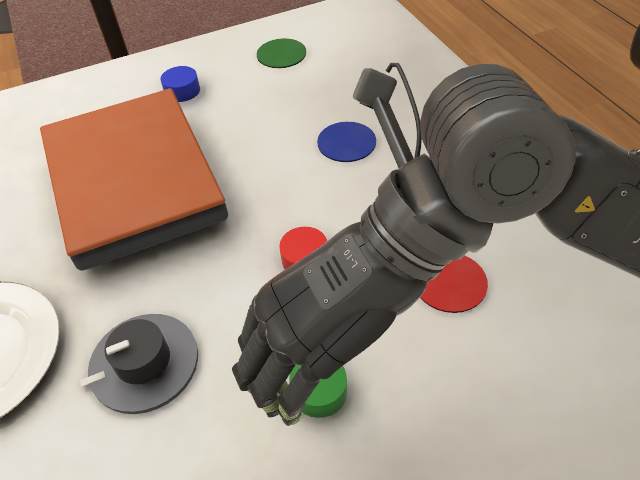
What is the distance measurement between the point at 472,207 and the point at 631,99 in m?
2.004

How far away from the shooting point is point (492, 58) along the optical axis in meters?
2.198

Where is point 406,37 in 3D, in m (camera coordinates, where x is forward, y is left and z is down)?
(0.961, -0.140, -0.328)

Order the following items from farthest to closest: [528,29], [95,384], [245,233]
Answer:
1. [528,29]
2. [245,233]
3. [95,384]

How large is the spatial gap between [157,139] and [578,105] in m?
1.684

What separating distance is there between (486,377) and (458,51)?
190.0cm

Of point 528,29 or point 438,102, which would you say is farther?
point 528,29

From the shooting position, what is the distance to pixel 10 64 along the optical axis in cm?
234.0

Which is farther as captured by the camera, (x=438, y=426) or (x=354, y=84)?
(x=354, y=84)

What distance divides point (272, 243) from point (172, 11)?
2.134 metres

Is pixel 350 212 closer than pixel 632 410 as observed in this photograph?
No

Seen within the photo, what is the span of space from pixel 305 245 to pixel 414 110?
30.8 centimetres

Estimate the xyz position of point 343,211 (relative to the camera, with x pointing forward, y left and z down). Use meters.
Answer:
(0.724, -0.029, -0.035)

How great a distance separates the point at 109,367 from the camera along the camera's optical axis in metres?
0.596

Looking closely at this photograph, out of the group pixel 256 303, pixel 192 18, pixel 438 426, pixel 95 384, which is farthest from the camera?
pixel 192 18

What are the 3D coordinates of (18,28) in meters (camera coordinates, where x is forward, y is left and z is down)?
(2.486, 1.264, -0.887)

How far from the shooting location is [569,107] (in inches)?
78.56

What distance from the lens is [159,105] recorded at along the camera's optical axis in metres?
0.792

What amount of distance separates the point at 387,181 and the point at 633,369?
382 millimetres

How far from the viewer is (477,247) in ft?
1.106

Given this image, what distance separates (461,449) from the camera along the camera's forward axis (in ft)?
1.745

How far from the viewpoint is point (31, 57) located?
2.339 meters

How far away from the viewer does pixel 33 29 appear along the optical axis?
2.475 m
